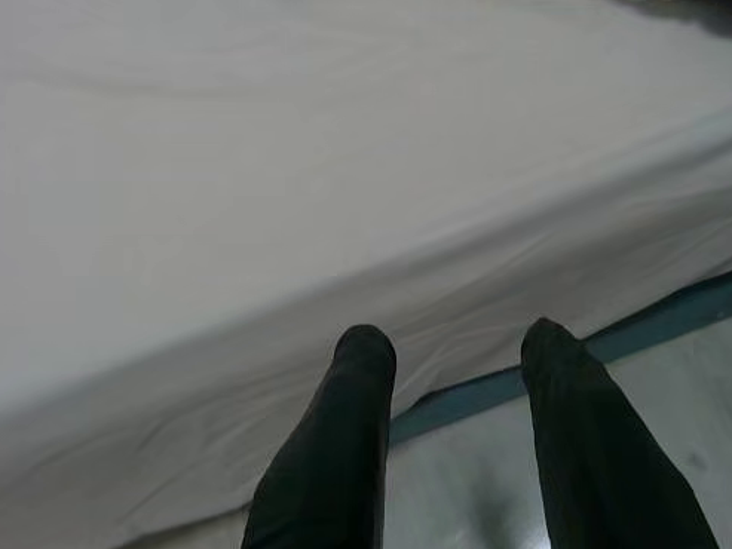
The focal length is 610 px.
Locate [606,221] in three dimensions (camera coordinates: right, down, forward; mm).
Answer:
(143, -31, 348)

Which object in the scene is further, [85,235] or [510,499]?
[510,499]

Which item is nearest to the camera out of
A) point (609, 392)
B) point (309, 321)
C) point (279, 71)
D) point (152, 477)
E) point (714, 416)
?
point (609, 392)

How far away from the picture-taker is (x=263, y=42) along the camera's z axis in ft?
1.347

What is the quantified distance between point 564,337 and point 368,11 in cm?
36.3

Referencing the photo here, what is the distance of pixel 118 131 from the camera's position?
15.86 inches

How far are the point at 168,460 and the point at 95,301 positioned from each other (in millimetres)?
135

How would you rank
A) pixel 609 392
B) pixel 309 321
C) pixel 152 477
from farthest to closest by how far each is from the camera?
pixel 152 477
pixel 309 321
pixel 609 392

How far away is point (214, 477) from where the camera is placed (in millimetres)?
470

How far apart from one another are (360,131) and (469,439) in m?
0.451

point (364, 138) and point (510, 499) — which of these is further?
point (510, 499)

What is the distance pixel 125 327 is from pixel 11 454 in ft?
0.351

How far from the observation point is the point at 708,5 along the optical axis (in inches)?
13.88

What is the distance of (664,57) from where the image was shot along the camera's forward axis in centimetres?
34.7

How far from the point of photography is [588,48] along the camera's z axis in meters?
0.359

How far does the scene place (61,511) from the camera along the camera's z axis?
444mm

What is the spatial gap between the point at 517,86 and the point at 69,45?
1.054 ft

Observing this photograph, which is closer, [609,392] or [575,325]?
[609,392]

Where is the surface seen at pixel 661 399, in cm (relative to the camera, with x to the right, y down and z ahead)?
(34.2, 14.5, 67.9)

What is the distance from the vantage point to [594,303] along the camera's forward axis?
1.380ft

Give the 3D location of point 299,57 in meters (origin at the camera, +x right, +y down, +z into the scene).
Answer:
(-0.043, -0.143, 0.400)

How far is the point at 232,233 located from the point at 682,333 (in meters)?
0.558

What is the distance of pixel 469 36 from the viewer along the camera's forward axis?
37.9 cm
